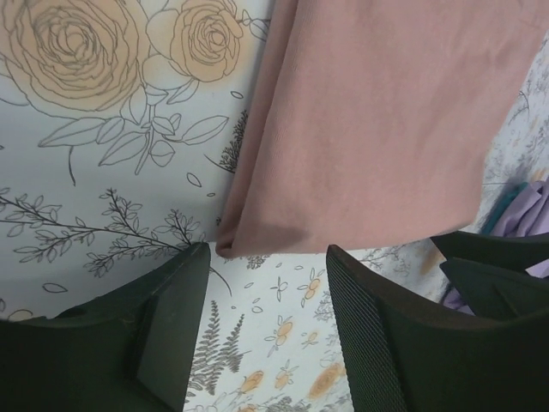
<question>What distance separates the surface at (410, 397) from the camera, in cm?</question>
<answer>6.5 centimeters</answer>
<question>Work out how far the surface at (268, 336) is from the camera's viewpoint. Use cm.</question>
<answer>21.8 centimeters</answer>
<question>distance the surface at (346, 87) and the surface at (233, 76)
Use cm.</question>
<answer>5.4 centimeters</answer>
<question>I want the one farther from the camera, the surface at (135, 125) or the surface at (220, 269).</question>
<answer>the surface at (220, 269)</answer>
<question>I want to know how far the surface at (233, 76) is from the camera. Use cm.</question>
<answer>12.5 centimeters</answer>
